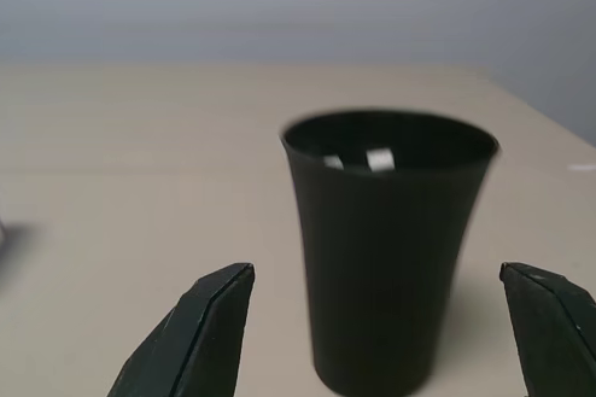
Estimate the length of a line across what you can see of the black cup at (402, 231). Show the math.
Actual span ≈ 12.7 cm
Opposite edges: (385, 110), (424, 382)
Span in pixels = √((424 − 385)² + (382 − 110)²) = 275 px
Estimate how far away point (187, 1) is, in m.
1.002
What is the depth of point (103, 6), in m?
0.999
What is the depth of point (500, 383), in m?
0.230
